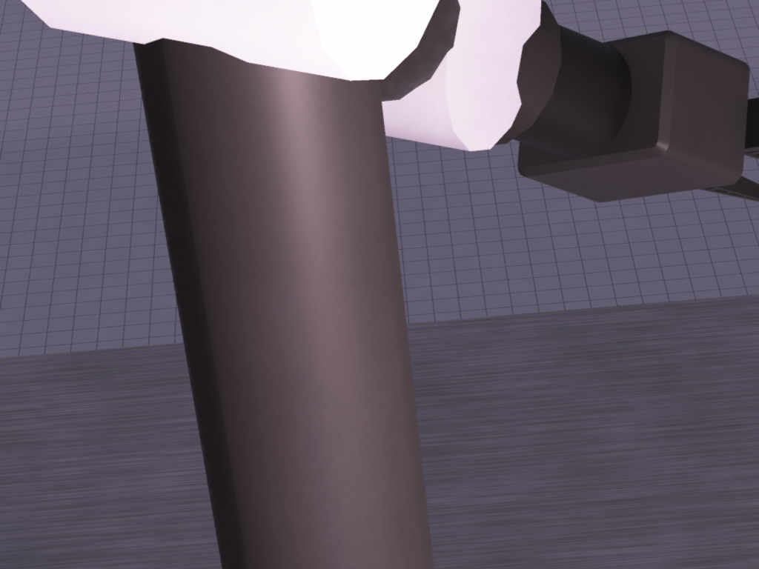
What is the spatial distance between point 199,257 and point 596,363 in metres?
0.766

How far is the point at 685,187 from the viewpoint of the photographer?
4.046ft

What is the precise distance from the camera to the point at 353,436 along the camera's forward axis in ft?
2.729

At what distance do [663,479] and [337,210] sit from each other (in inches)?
27.00

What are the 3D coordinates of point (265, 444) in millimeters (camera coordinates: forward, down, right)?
(830, 49, -35)

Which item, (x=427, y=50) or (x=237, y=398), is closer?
(x=237, y=398)

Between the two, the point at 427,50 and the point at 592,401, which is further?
the point at 592,401

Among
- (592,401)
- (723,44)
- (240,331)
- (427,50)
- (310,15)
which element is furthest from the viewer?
(723,44)

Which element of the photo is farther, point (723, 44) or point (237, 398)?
point (723, 44)

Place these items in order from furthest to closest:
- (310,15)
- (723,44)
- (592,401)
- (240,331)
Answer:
(723,44), (592,401), (240,331), (310,15)

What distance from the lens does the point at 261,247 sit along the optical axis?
0.787m

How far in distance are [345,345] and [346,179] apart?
2.23 inches

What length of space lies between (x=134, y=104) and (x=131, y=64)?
0.359ft

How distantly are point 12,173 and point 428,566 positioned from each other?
7.392 ft

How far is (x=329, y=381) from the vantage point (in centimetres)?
81.7

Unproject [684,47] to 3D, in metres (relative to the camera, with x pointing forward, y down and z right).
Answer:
(1.195, -0.105, 0.135)

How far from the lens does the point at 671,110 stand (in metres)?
1.185

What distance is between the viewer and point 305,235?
2.581 feet

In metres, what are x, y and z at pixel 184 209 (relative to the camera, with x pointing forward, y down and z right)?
(0.792, -0.022, -0.057)

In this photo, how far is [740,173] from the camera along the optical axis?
3.990 feet

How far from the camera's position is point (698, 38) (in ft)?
10.669

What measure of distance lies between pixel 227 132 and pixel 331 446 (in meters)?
0.117

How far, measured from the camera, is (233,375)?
0.819m
